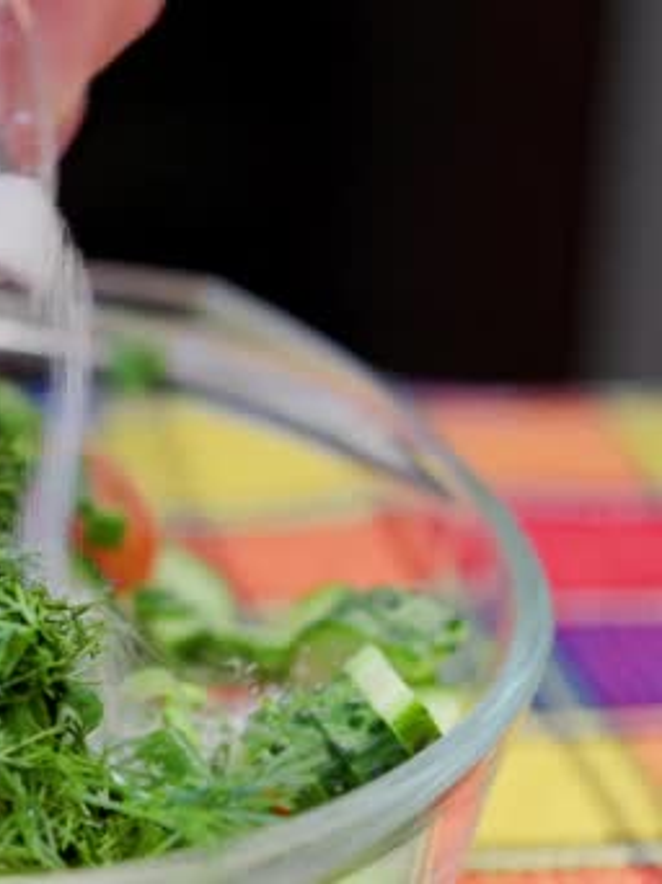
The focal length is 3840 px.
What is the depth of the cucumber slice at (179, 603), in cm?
82.0
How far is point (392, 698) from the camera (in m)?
0.719
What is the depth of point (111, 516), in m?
0.826
